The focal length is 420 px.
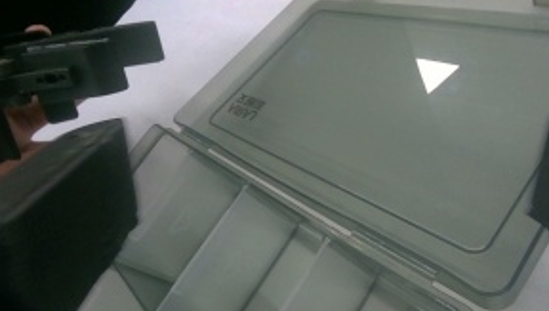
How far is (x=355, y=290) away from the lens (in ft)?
0.51

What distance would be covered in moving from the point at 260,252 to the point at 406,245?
65 mm

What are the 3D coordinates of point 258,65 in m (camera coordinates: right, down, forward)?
(-0.010, -0.061, 0.283)

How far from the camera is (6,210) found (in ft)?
0.20

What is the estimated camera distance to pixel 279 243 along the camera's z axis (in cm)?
19.4

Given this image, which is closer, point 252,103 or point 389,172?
point 389,172

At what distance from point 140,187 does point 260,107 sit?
0.275 ft

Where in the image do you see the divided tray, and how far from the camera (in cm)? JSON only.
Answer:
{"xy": [254, 285], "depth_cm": 19.1}

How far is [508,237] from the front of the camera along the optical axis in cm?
14.1

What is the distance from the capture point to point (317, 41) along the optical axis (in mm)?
262

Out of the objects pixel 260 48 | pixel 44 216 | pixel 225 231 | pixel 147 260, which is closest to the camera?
pixel 44 216

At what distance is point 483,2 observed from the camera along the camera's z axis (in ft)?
0.65

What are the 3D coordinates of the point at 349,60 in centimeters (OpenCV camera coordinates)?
(4.4, -5.5, 23.5)

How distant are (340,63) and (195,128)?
0.10 metres

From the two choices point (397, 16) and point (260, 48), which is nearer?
point (397, 16)

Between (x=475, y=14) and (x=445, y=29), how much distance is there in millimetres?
16

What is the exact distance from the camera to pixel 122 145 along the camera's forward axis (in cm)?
8.8

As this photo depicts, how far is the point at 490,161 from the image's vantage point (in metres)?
0.16
